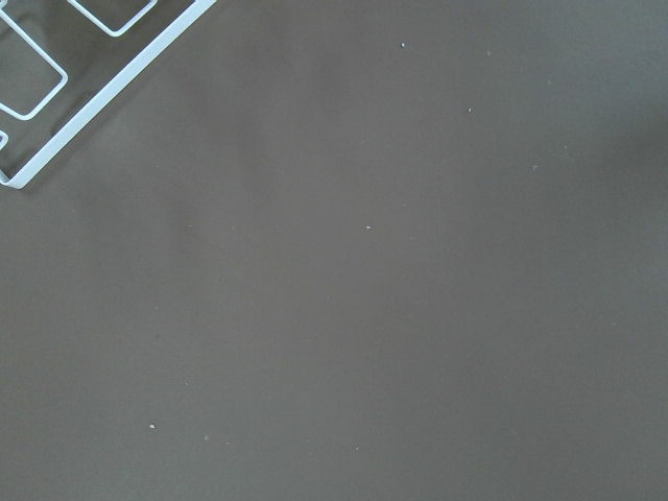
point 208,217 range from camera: 34.6 centimeters
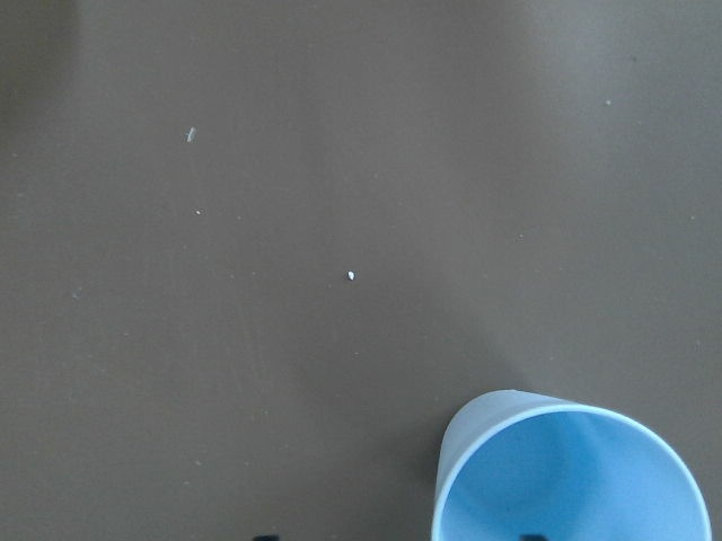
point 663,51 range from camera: 22.6 centimeters
